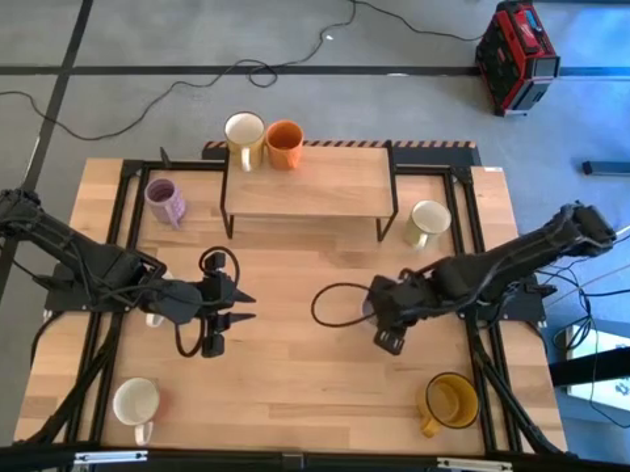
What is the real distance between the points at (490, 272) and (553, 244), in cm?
10.4
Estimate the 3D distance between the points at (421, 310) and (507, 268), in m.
0.15
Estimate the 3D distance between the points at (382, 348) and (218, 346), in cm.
31.5
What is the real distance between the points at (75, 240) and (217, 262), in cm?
22.9
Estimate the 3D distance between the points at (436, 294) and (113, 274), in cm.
53.7
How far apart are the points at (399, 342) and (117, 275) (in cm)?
51.8
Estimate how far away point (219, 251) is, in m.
0.75
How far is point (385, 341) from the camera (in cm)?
78.7
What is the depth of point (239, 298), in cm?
77.7
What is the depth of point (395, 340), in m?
0.79
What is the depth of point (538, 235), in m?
0.66
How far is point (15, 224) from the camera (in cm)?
64.6
